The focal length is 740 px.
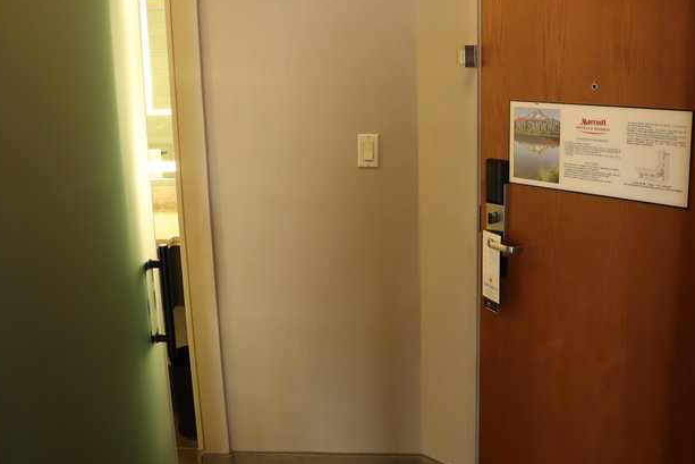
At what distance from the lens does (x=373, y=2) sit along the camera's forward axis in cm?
254

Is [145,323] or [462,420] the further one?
[462,420]

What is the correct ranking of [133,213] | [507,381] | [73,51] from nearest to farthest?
[73,51], [133,213], [507,381]

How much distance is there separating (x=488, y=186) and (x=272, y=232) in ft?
2.74

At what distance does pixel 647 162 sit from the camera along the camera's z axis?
2.03 metres

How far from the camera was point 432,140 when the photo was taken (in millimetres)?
2569

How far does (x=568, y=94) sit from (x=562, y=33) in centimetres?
18

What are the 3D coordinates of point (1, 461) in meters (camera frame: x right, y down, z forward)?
(-0.62, 0.41, 1.36)

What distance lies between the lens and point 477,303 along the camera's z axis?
2.55 metres

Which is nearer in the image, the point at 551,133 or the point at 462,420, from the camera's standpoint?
the point at 551,133

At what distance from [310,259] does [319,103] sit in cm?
58

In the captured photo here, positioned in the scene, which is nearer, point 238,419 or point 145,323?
point 145,323

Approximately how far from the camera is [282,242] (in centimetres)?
278

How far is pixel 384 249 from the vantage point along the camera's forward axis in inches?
107

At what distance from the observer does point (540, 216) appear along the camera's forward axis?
2301mm

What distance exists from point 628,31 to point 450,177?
769 millimetres

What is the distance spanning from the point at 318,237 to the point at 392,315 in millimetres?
406

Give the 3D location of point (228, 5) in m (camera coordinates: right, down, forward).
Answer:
(-0.42, -0.80, 2.60)

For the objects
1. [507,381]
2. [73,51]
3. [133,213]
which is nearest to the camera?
[73,51]

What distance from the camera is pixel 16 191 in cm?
140

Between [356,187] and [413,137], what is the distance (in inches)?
10.8

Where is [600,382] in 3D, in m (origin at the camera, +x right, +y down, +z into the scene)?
(0.78, 0.46, 2.27)

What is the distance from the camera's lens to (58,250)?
1554 millimetres
